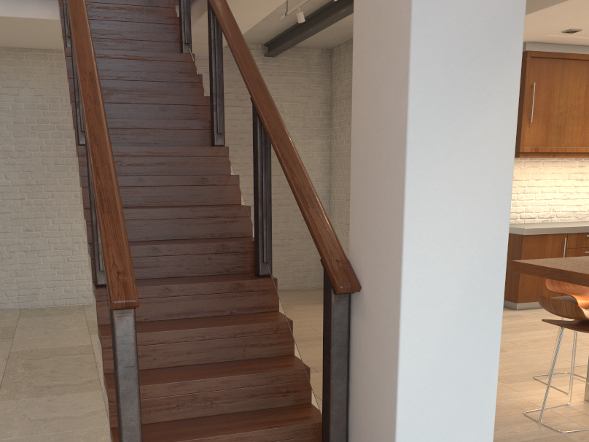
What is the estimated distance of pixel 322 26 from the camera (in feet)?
21.7

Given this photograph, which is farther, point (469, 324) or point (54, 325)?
point (54, 325)

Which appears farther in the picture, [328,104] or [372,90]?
[328,104]

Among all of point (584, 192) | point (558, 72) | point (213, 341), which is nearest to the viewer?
point (213, 341)

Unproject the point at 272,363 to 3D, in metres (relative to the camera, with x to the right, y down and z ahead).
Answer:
(-0.11, 0.73, 3.19)

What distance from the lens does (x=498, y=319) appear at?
8.04 feet

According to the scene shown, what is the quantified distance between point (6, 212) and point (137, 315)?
15.1 feet

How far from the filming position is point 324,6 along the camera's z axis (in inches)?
251

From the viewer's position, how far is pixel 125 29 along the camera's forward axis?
5.62m

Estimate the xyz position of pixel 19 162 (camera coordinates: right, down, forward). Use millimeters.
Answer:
(-3079, -648, 7197)

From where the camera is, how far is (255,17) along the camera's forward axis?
19.8 ft

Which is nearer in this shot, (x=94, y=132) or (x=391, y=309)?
(x=391, y=309)

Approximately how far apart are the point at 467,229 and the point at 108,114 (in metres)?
3.09

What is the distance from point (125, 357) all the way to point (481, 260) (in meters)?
1.39

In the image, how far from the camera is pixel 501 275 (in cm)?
244

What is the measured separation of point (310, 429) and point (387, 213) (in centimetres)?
113

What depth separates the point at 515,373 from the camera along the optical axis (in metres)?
4.80

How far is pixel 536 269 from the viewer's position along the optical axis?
4.08 meters

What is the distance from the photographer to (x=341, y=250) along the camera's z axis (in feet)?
8.95

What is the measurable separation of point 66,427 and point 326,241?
2119 mm

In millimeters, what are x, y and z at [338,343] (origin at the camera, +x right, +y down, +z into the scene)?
(189, 517, 2667)

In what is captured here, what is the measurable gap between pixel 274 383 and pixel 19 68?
5589mm

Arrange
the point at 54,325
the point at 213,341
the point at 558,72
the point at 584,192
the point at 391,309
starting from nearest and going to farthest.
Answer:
the point at 391,309 < the point at 213,341 < the point at 54,325 < the point at 558,72 < the point at 584,192
